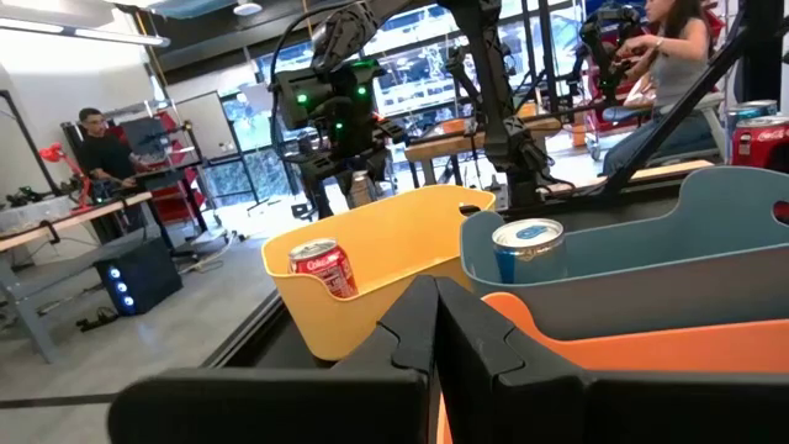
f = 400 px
Q: A robot must accept the correct claim about distance to the camera. Which does it accept: the red can at <318, 258> is nearer or the silver-topped can at <530, 247> is nearer?
A: The silver-topped can is nearer
Q: If the arm drove the camera straight at either of the red can at <318, 258> or the silver-topped can at <530, 247> at the same speed, which would leave less time to stop before impact?
A: The silver-topped can
Q: If someone accidentally deleted half the image and the silver-topped can at <530, 247> survived, which half went, left or right?
A: Left
Q: Sweeping the gripper from the image's right edge toward its left edge, which object does it meet first, the red can at <318, 258> or the silver-topped can at <530, 247>?
A: The silver-topped can
